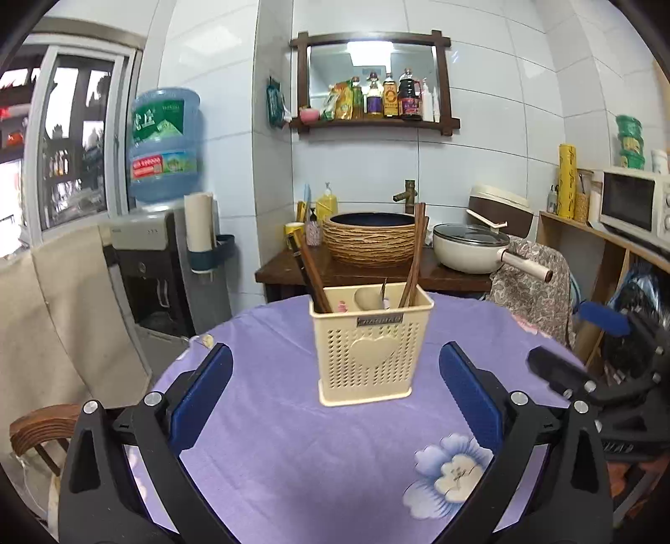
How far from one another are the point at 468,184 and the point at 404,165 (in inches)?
12.57

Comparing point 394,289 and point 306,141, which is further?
point 306,141

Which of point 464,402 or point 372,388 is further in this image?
point 372,388

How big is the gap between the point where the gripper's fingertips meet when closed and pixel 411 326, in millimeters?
180

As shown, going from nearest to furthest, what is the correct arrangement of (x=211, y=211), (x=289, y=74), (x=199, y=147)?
(x=211, y=211) < (x=199, y=147) < (x=289, y=74)

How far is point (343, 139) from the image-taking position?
3.533 ft

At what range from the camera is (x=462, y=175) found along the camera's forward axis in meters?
1.041

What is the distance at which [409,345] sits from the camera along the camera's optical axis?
296 mm

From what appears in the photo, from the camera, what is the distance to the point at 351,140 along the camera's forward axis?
3.520 feet

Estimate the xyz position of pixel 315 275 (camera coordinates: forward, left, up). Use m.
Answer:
(0.305, 0.023, -0.006)

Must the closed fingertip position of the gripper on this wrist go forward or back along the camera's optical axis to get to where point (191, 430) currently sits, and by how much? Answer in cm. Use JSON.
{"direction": "back", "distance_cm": 6.6}

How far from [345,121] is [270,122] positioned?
0.320 metres

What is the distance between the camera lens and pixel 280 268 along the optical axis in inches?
34.40

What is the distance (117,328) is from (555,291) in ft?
5.295

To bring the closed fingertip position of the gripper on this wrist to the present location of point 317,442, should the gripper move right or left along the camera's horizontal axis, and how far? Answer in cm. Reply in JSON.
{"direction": "left", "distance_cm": 2.2}

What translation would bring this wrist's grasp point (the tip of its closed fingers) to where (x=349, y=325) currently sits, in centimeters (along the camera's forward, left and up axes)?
(14.4, -1.6, -2.4)

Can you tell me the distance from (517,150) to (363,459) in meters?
1.378

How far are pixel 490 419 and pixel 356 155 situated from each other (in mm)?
1182

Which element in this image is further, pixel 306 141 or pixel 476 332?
pixel 306 141

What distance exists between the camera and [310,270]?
11.88 inches

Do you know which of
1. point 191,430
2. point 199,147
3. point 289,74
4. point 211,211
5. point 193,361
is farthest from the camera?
point 289,74

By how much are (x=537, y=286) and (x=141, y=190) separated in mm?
1338

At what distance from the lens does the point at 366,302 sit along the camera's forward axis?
0.341 m

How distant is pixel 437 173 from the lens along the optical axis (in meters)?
1.060

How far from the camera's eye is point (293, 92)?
1011 millimetres

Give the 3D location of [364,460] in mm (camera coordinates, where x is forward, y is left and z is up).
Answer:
(237, -35, -220)

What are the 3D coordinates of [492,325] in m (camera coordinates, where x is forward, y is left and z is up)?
(0.462, -0.332, -0.115)
